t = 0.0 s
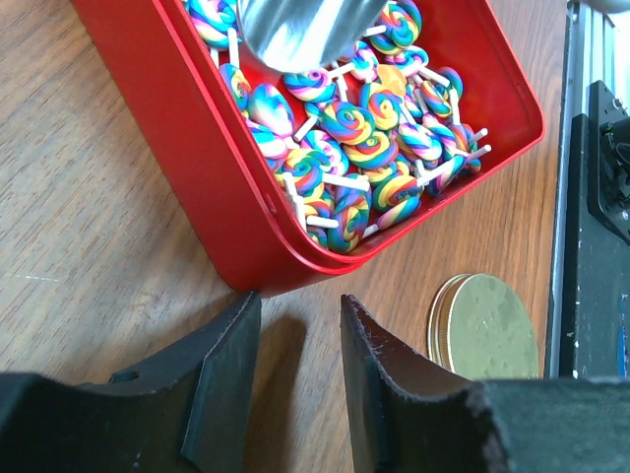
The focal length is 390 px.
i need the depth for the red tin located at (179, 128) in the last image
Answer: 126 mm
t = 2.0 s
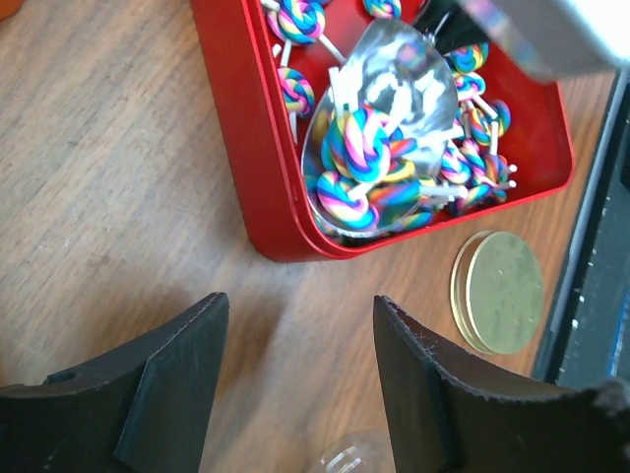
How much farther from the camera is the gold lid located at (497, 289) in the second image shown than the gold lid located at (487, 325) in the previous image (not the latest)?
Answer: 41 mm
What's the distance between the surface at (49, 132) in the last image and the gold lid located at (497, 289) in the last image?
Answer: 259 mm
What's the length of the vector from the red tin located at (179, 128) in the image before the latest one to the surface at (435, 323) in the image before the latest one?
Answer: 153 mm
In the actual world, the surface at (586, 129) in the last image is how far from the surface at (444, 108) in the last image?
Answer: 245 mm
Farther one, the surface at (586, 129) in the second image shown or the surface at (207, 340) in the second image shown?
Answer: the surface at (586, 129) in the second image shown
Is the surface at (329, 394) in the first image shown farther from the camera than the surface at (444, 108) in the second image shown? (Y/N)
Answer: N
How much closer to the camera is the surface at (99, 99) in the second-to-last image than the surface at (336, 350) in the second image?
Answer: 61 mm
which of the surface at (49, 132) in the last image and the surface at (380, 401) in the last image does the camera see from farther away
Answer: the surface at (380, 401) in the last image
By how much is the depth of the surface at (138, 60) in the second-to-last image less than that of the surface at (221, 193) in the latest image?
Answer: 52 mm
